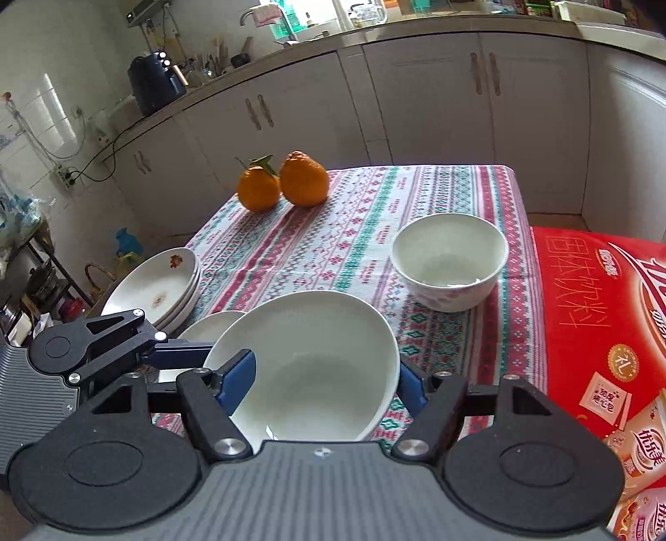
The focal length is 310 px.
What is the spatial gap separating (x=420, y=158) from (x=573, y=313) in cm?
93.3

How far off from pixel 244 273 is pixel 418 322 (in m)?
0.25

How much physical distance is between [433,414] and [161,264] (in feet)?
1.62

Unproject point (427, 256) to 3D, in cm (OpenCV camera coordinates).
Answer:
(11.0, -3.0, 31.3)

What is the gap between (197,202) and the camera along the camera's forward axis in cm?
154.7

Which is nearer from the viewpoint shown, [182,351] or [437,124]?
[182,351]

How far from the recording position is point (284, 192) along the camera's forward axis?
0.50 m

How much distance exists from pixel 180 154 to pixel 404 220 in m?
1.35

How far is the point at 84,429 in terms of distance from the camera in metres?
0.05

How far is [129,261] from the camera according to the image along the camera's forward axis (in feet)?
4.19

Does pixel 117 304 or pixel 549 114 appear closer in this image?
pixel 117 304

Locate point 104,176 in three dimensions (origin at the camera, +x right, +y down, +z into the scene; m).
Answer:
(-1.383, -0.695, 1.516)

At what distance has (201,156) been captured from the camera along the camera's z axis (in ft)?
4.29

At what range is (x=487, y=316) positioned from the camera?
25.9 cm

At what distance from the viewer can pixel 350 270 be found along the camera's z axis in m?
0.36

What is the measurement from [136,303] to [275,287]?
23.9 cm

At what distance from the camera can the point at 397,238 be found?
11.68 inches

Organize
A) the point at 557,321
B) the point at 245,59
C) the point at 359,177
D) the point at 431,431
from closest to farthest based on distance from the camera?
the point at 431,431, the point at 557,321, the point at 359,177, the point at 245,59

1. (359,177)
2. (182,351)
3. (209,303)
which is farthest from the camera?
(359,177)

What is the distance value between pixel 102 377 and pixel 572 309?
15.39 inches

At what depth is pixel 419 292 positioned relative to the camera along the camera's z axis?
258 mm

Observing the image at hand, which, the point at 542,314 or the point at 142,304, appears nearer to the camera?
the point at 542,314

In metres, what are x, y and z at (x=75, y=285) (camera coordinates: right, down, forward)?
(-1.233, -0.003, 1.189)
